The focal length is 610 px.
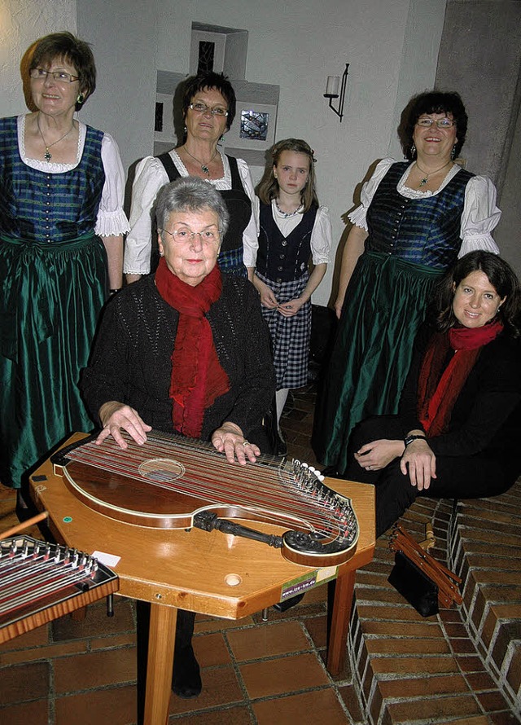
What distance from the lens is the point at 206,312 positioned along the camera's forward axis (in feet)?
5.71

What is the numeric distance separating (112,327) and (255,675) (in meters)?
1.05

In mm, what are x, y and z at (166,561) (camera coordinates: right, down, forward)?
(-179, 378, 1166)

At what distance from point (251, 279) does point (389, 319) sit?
2.12 feet

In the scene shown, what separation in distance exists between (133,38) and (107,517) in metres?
3.13

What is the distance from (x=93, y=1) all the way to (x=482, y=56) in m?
2.56

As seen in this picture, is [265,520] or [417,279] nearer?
[265,520]

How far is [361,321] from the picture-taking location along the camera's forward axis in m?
2.49

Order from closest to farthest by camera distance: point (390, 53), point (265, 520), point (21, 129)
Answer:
1. point (265, 520)
2. point (21, 129)
3. point (390, 53)

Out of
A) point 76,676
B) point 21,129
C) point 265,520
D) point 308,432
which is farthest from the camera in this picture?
point 308,432

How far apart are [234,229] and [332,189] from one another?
83.9 inches

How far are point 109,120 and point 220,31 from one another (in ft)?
5.05

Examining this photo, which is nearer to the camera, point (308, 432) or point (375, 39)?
point (308, 432)

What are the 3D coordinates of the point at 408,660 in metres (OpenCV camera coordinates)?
(0.39, 0.78, 1.60)

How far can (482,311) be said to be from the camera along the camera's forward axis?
1.98 meters

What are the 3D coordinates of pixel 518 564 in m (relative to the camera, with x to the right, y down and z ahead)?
(0.75, 0.59, 1.79)

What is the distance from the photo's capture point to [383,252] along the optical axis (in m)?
2.41

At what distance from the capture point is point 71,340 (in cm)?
221

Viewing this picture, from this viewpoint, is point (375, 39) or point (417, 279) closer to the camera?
point (417, 279)

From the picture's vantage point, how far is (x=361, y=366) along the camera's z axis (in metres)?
2.51

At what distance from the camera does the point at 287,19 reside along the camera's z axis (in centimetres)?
420

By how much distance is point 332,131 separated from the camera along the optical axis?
13.8 ft

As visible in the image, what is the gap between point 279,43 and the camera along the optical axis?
4266 mm
